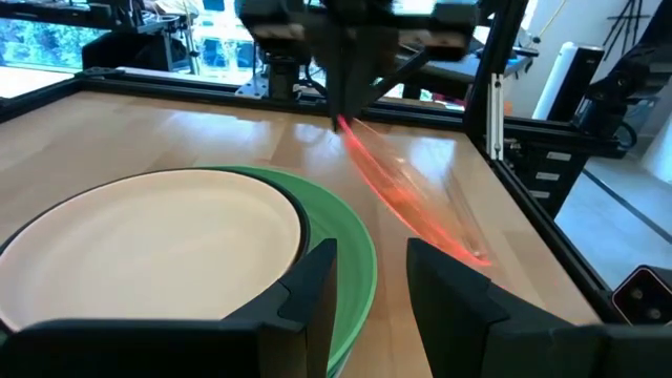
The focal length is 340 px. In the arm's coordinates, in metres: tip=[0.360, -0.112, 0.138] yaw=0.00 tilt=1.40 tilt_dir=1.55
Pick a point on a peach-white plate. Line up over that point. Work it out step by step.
Peach-white plate: at (158, 252)
Where the gripper would land: below the picture
Offset right in the picture ≈ -0.142 m
Offset up in the picture ≈ 0.126 m
Picture right, in the arm's axes = (cos(yaw), sin(yaw)) = (cos(0.00), sin(0.00)) = (1.000, 0.000)
Picture up, in the arm's axes = (-sin(yaw), cos(yaw)) = (0.000, 1.000)
Move = offset right · picture right + offset up · picture up = -0.142 · (1.000, 0.000) + 0.126 · (0.000, 1.000) = (-0.142, 0.126) m
Target = tip + move = (0.360, -0.112) + (-0.142, 0.126) = (0.218, 0.014) m
Length of the move = √((-0.142)² + 0.126²) = 0.190 m
Lined up before the move (within 0.02 m)? 0.190 ≥ 0.02, so no
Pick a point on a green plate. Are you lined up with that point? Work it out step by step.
Green plate: at (355, 257)
Where the gripper would land: below the picture
Offset right in the picture ≈ 0.016 m
Offset up in the picture ≈ 0.123 m
Picture right, in the arm's axes = (cos(yaw), sin(yaw)) = (cos(0.00), sin(0.00)) = (1.000, 0.000)
Picture up, in the arm's axes = (-sin(yaw), cos(yaw)) = (0.000, 1.000)
Move = offset right · picture right + offset up · picture up = 0.016 · (1.000, 0.000) + 0.123 · (0.000, 1.000) = (0.016, 0.123) m
Target = tip + move = (0.360, -0.112) + (0.016, 0.123) = (0.376, 0.011) m
Length of the move = √(0.016² + 0.123²) = 0.124 m
Lined up (within 0.02 m)? 0.124 ≥ 0.02, so no
